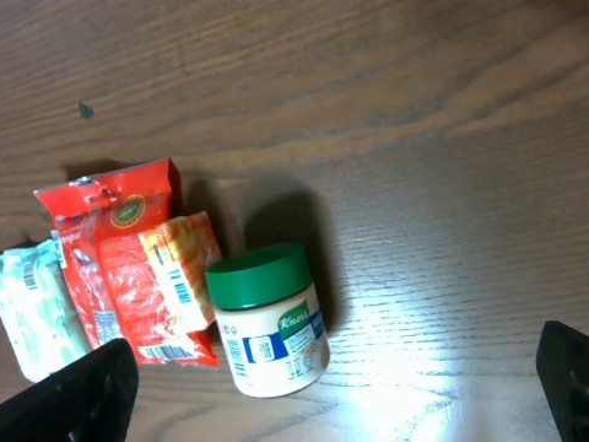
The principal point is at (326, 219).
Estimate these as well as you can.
**I'm trying to figure out where the green-lidded jar is compared to the tips of the gripper fingers. Can you give me x, y, z in mm? The axes follow the camera: x right, y down, z forward.**
(-38, 2, 137)

**Compute the position of the green packet relative to the camera in mm. Axis convention: x right, y down, z forward.**
(-256, 53, 336)

